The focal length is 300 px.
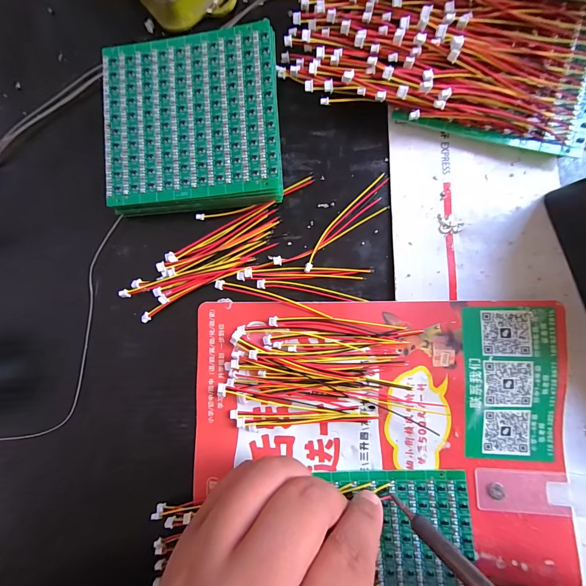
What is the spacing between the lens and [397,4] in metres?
0.164

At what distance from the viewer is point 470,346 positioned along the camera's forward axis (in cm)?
16.2

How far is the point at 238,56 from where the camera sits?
0.167m

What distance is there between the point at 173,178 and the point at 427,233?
0.146 meters

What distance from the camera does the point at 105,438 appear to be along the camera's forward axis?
0.607 feet

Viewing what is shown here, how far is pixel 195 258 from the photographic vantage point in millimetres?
183

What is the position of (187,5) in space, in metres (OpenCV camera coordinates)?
(-0.063, -0.170, 0.179)

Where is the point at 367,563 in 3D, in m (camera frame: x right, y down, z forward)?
(0.028, 0.103, 0.116)

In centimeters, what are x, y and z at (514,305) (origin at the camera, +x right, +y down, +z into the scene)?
(11.7, 0.7, 16.1)

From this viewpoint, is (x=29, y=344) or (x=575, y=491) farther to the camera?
(x=29, y=344)

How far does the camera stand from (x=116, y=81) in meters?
0.173

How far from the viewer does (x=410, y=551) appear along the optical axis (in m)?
0.160

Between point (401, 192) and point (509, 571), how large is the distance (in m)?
0.204

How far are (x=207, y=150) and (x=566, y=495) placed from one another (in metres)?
0.261

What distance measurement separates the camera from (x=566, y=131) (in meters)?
0.159

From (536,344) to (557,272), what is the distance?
0.043 meters

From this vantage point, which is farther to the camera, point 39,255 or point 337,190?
point 39,255

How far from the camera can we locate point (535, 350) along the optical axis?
0.514ft

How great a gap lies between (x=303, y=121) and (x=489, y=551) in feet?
0.843

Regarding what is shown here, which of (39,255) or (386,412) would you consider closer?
(386,412)

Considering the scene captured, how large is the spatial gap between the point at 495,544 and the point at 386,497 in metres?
0.058
